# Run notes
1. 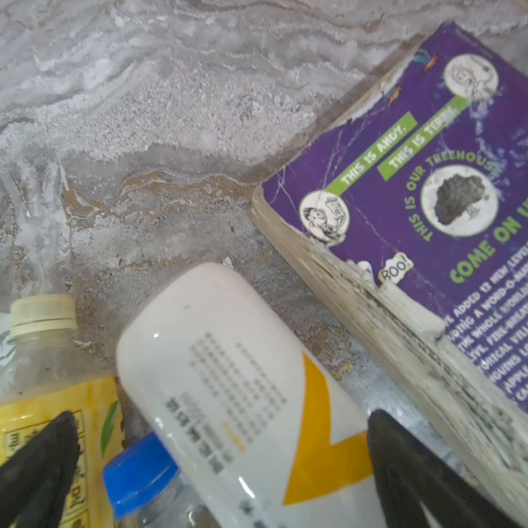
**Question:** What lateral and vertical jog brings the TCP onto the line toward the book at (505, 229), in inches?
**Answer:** right 4.7 in / up 1.7 in

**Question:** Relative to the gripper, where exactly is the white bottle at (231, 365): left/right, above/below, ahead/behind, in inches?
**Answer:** right 0.2 in / up 0.6 in / forward 0.4 in

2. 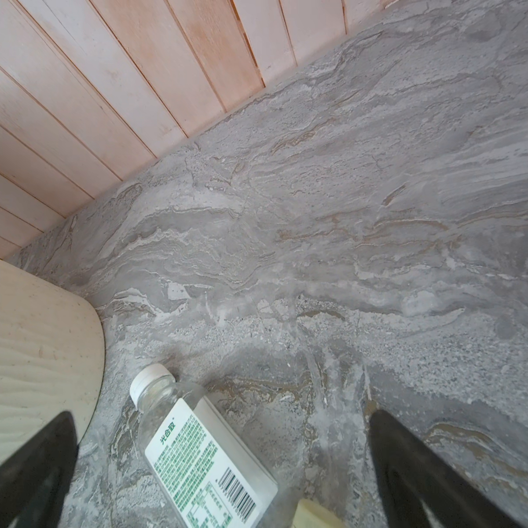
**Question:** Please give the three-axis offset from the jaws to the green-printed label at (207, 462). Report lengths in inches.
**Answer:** left 0.3 in / down 5.2 in / forward 2.7 in

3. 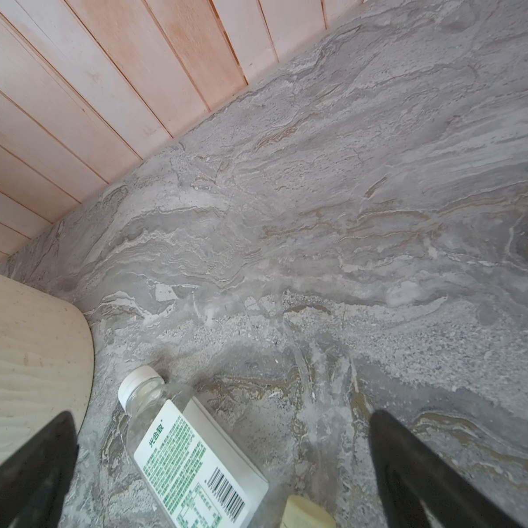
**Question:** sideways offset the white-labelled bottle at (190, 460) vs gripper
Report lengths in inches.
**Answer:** left 0.8 in

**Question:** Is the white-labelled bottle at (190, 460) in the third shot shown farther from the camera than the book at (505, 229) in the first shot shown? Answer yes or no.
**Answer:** yes

